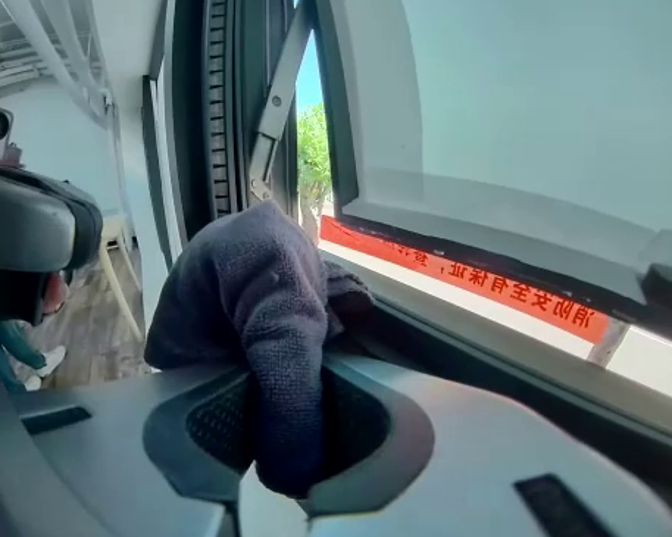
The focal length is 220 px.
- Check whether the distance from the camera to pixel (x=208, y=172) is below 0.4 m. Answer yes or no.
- Yes.
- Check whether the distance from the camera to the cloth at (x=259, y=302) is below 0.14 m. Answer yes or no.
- Yes.
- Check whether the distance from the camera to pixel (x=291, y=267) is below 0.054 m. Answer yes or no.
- No.
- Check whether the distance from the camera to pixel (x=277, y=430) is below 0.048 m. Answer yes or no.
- No.
